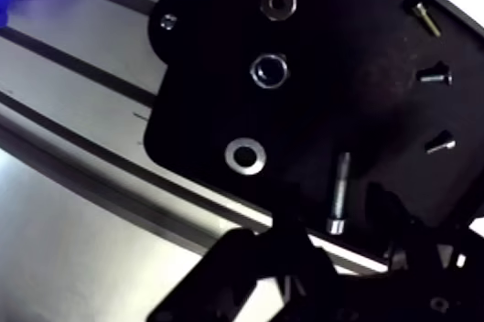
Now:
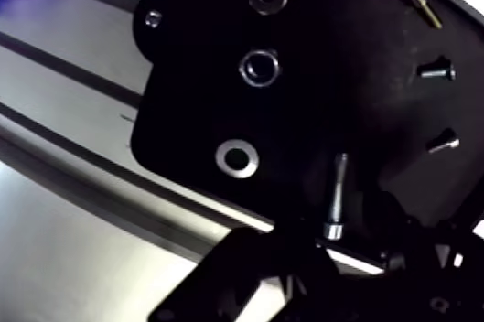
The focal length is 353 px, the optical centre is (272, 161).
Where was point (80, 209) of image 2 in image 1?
[91, 203]
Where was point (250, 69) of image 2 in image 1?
[260, 72]
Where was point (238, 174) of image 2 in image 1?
[245, 170]
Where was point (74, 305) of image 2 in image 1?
[80, 298]
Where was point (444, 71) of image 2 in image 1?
[442, 77]
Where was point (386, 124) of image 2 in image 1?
[386, 126]
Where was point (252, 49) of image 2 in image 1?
[262, 53]
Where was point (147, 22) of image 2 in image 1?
[162, 25]
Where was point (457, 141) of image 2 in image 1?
[453, 143]
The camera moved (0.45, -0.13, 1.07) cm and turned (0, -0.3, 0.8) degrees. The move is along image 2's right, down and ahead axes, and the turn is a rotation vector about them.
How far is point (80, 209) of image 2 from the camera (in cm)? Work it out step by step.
Match in image 1: (91, 203)
Lens distortion: too large to triangulate
Depth ~ 20.5 cm
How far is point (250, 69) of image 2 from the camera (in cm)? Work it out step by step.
Match in image 1: (260, 72)
Lens distortion: small
Without the rotation = (260, 72) rotated by (0, 0.3, -0.8) degrees = (261, 72)
Parallax in x = 261 - 250 = 11 px
Pixels from centre = 261 - 272 = -11 px
Depth = (focal length * move right - pixels from centre * move ahead) / parallax = (353 * 0.45 - (-11) * 1.07) / 11 = (158.85 - (-11.77)) / 11 = 170.62 / 11 = 15.5 cm
